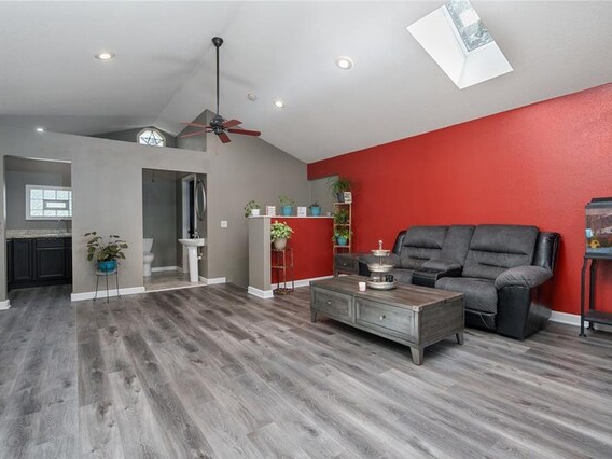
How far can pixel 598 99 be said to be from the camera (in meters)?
3.37

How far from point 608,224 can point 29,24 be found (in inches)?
208

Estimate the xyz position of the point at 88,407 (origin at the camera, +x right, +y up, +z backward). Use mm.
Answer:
(-1342, -1101, -1972)

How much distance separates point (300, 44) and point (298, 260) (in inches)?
128

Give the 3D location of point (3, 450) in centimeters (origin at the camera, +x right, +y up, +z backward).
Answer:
(-152, -111, -159)

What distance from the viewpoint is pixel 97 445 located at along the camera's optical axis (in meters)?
1.64

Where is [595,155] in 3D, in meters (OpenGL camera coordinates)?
(2.95, 0.75, -3.40)

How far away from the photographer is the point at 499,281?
3.14 m

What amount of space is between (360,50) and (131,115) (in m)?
4.27

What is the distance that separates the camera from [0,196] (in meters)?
4.21

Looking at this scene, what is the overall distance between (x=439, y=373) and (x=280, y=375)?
1.19 metres

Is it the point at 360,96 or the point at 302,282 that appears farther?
the point at 302,282

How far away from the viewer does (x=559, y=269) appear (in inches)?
145

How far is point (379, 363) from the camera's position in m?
2.63

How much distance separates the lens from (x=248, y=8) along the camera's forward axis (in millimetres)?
3227

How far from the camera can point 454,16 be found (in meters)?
3.43

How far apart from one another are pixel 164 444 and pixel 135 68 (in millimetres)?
3822

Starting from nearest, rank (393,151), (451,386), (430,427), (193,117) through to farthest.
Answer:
1. (430,427)
2. (451,386)
3. (393,151)
4. (193,117)

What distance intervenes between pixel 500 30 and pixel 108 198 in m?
5.38

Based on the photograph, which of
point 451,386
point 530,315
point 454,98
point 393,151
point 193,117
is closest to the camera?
point 451,386

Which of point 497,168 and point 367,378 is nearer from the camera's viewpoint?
point 367,378

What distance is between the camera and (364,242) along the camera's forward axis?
586 centimetres

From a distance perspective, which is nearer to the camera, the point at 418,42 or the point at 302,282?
the point at 418,42
